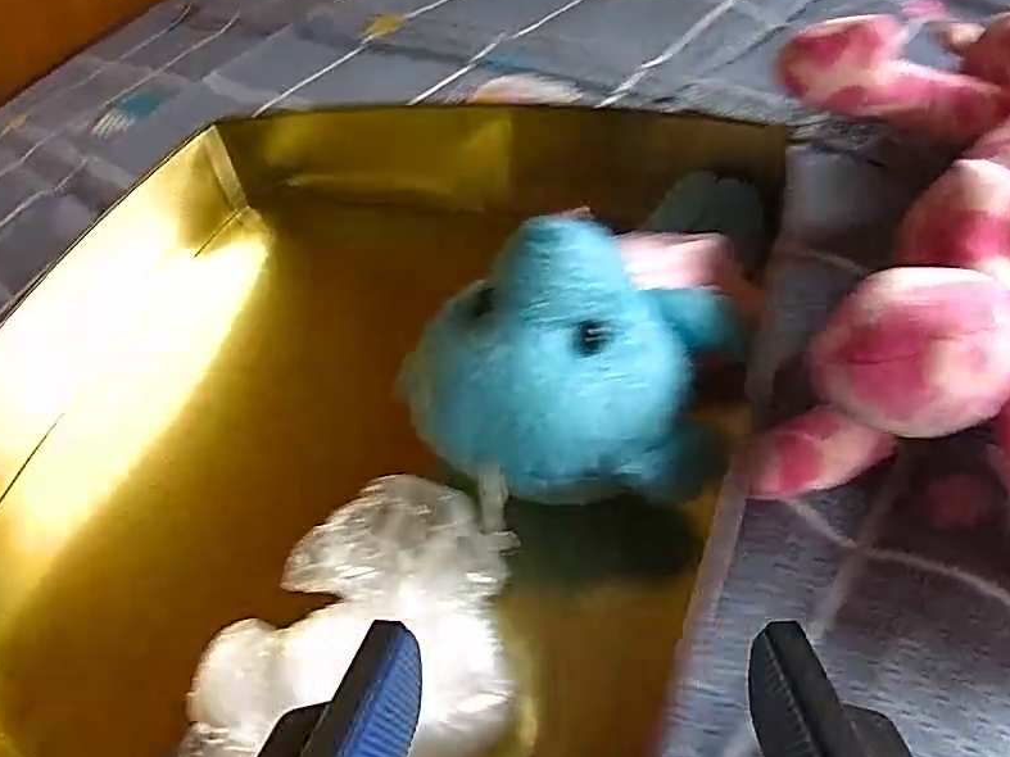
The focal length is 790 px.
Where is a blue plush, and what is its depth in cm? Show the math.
Pixel: (564, 366)
Opposite edges: (518, 497), (633, 261)
Span in pixels = sqrt((633 - 518)^2 + (497 - 261)^2) = 263 px
Physical span: about 6.5 cm
Depth = focal length * physical span / span in pixels = 790 * 6.5 / 263 = 19.5 cm
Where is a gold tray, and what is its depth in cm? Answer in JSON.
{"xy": [89, 366], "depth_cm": 29.3}
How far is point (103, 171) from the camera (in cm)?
42.0
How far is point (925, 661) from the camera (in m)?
0.19
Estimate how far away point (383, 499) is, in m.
0.18
